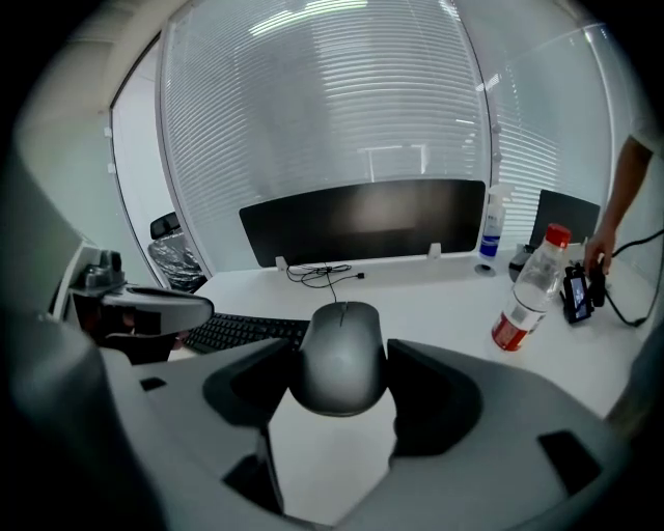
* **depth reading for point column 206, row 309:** 129 mm
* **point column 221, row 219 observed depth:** 554 mm
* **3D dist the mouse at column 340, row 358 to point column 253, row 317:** 342 mm
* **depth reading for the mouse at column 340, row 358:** 82 mm
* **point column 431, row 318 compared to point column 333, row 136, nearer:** point column 431, row 318
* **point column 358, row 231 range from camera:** 467 mm
